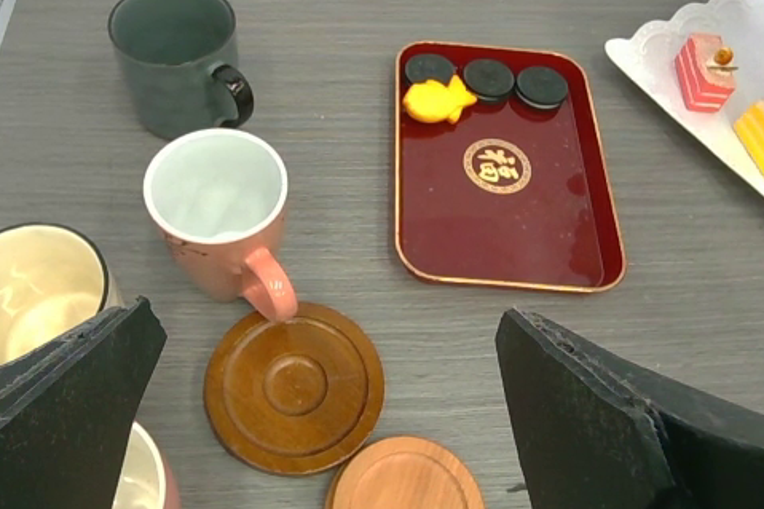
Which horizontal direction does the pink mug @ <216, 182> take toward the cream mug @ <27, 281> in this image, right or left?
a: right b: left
b
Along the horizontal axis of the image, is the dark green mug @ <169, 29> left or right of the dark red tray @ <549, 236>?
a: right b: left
b
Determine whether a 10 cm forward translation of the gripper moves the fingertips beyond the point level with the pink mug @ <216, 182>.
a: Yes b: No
b
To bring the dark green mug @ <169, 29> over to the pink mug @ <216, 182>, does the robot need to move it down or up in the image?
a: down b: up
a
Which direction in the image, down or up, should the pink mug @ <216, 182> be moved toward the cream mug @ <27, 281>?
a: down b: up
a
